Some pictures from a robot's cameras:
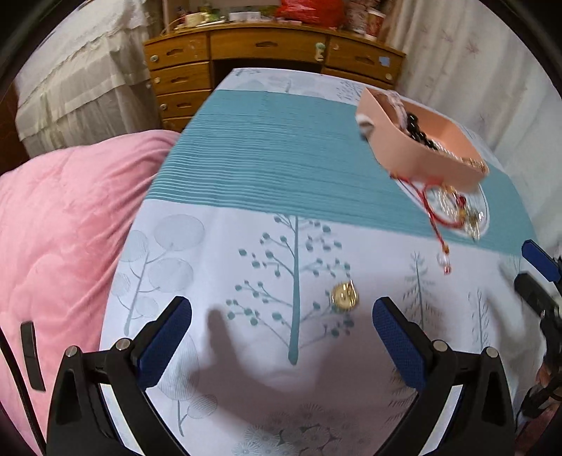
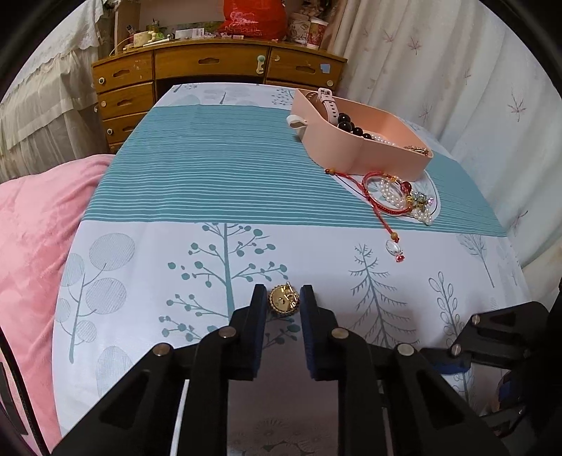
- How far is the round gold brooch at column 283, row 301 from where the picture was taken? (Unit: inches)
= 5.0
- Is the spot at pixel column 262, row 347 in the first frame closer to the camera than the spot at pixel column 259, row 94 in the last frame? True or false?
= True.
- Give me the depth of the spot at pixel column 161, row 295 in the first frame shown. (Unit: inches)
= 5.2
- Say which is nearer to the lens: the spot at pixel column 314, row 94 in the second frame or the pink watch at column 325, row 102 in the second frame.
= pink watch at column 325, row 102 in the second frame
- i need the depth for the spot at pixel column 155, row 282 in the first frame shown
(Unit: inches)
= 5.3
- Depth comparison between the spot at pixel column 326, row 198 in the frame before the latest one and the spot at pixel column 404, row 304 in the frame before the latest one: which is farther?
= spot at pixel column 326, row 198 in the frame before the latest one
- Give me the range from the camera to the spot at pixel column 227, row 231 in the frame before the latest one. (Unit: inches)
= 6.2
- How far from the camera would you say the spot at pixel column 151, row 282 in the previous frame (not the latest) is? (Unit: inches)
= 5.3
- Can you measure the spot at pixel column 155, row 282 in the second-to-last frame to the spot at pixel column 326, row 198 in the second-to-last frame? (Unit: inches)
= 6.0
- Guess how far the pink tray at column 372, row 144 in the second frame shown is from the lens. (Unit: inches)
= 7.4
